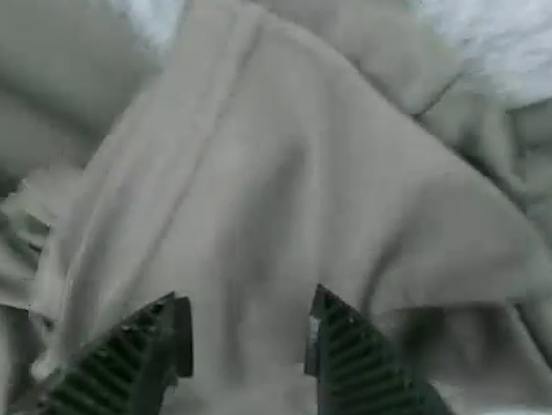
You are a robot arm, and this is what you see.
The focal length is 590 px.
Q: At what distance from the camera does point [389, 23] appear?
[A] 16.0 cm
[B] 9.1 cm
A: A
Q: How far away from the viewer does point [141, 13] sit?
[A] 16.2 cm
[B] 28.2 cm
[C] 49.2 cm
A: A
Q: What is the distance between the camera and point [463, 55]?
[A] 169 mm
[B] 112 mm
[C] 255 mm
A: A
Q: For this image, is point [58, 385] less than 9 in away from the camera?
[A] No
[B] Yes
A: B
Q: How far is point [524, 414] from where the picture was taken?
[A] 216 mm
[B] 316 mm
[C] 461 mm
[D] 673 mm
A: A
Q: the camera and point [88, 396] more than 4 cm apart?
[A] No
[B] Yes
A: B
